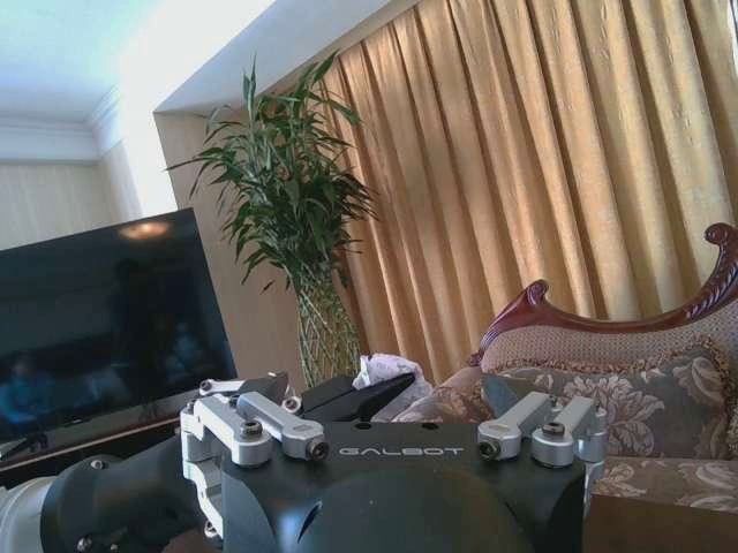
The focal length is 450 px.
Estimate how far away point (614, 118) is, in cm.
186.1
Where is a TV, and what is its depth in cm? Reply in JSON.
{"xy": [111, 323], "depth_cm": 224.1}
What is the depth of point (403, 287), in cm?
265.0
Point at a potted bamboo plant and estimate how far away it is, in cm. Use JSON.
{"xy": [288, 201], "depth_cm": 206.3}
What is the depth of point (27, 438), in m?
2.152
